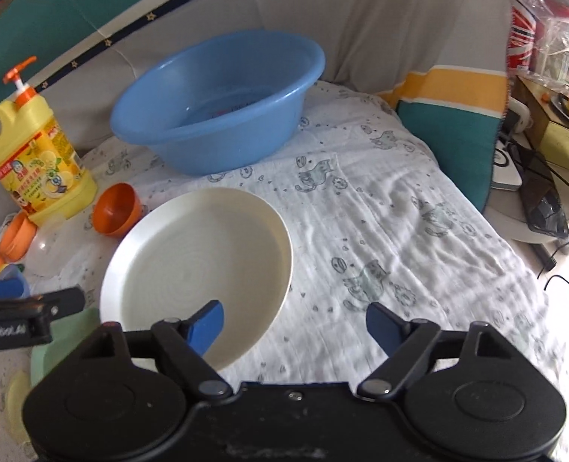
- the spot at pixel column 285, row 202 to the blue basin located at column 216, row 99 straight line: 10.5 inches.
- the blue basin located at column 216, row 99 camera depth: 16.4 inches.
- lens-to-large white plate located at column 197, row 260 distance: 9.7 inches.
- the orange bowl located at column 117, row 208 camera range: 11.6 inches.
